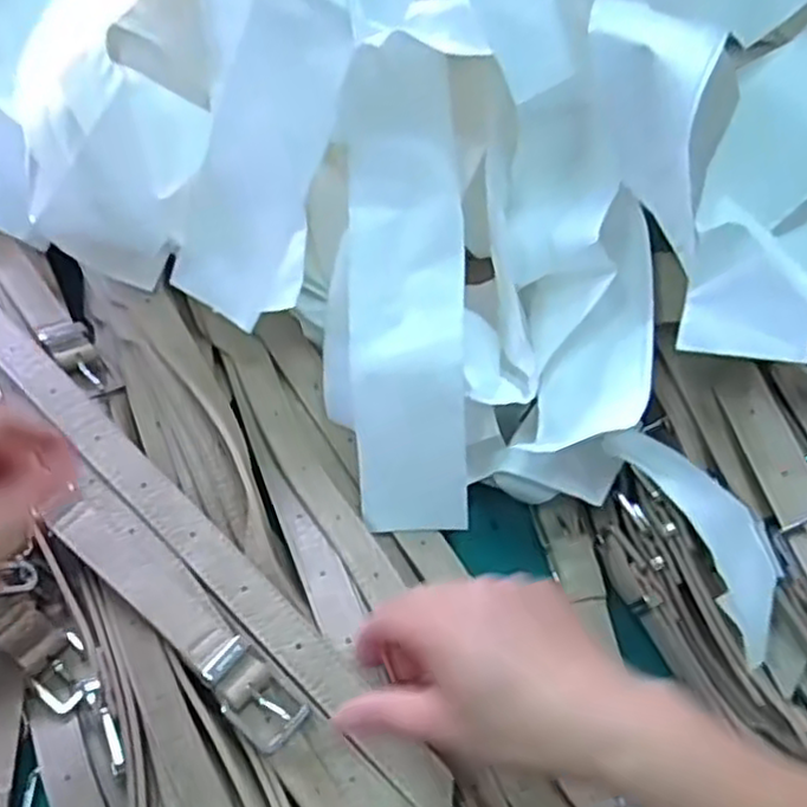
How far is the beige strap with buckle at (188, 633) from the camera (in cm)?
39.1
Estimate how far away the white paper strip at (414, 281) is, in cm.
41.8
